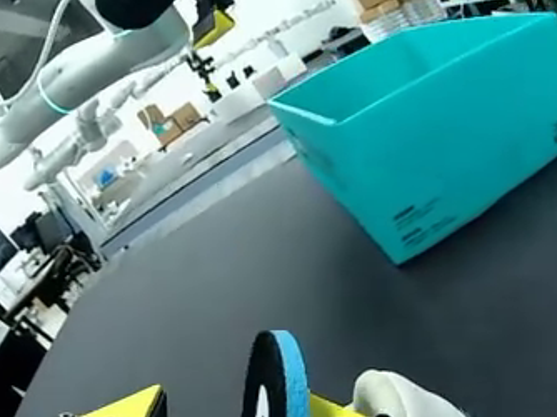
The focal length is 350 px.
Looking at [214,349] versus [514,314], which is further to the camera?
[214,349]

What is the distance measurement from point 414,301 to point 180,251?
18.90 inches

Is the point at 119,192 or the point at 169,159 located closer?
the point at 169,159

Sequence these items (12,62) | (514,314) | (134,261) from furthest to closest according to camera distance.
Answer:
(12,62), (134,261), (514,314)

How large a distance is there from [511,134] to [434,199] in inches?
4.21

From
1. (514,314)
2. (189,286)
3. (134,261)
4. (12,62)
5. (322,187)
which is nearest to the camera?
(514,314)

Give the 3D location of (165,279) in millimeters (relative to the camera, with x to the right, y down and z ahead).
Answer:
(-190, 118, 563)

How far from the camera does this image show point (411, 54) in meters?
0.573

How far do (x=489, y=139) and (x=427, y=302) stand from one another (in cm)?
15.4

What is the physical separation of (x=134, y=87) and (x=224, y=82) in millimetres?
1791

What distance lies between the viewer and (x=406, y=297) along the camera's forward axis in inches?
10.51

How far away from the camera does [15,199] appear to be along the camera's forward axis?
4.339 metres

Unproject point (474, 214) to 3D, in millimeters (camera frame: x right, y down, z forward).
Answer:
(184, -1, 293)

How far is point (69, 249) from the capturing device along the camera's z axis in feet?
6.642

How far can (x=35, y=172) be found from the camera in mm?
1584

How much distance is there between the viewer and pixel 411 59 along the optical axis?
0.578m

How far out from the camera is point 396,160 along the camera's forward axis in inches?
10.30

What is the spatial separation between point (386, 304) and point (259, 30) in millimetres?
4592

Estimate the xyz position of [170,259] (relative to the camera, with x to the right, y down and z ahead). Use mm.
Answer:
(-201, 93, 630)

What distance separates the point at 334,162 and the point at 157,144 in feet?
14.600

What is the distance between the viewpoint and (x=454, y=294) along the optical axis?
0.792 feet

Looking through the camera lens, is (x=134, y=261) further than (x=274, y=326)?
Yes

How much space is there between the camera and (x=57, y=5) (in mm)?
3454
